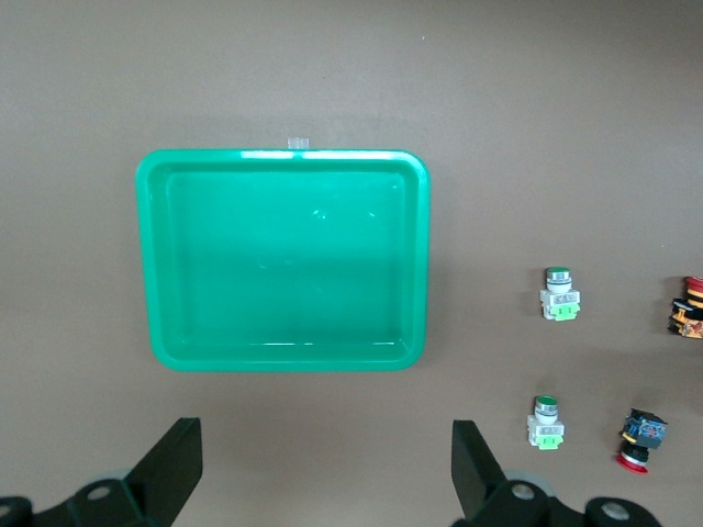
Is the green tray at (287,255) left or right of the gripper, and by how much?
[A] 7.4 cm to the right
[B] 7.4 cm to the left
B
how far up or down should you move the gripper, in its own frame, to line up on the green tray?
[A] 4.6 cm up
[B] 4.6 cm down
A
